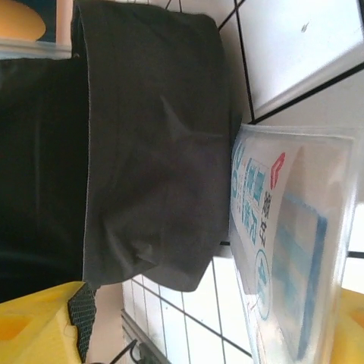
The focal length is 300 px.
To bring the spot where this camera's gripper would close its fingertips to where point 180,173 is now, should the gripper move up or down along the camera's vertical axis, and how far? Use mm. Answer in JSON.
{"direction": "up", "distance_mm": 41}

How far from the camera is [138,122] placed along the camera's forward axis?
0.622ft

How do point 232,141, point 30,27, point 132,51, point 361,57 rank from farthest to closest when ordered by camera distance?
point 30,27 > point 232,141 > point 132,51 > point 361,57

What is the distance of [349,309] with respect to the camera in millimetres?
68

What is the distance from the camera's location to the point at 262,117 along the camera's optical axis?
0.232 m

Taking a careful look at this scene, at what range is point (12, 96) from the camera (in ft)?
0.882

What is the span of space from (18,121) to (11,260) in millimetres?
127

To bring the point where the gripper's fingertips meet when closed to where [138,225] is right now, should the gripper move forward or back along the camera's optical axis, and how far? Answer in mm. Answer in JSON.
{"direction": "forward", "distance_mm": 108}

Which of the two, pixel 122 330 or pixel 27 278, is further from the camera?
pixel 122 330

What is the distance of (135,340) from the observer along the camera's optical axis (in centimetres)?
66.4

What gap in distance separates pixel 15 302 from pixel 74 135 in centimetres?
24.1

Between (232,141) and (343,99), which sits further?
(232,141)

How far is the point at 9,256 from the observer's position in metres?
0.264

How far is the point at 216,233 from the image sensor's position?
9.01 inches

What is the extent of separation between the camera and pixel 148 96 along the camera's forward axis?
0.634ft

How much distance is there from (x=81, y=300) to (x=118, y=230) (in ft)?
0.354

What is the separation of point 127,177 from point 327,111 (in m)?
0.128

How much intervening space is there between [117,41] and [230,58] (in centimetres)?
11.5

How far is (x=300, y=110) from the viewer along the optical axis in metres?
0.197

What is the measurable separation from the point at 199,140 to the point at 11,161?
7.16 inches

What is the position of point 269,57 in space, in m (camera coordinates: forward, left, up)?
(0.221, -0.065, 0.092)

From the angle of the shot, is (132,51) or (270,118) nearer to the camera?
(132,51)

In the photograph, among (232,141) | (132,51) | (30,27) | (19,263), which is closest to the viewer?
(132,51)

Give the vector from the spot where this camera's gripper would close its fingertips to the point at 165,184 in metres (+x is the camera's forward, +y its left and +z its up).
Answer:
(0.115, 0.013, 0.034)

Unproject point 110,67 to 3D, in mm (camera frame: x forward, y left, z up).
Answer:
(181, 43, 70)

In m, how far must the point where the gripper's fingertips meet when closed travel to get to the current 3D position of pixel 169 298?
0.390

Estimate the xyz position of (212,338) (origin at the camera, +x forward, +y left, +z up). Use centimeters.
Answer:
(33.2, -3.4, -17.6)
